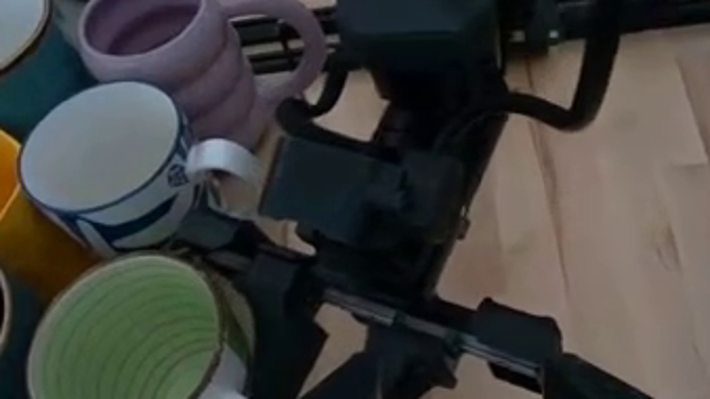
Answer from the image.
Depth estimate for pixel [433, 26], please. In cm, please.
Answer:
24.9
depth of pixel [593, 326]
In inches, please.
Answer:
19.9
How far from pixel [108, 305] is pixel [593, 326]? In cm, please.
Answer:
35.6
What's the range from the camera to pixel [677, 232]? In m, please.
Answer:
0.537
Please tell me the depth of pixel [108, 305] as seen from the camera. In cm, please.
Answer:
31.1
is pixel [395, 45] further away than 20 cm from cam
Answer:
Yep
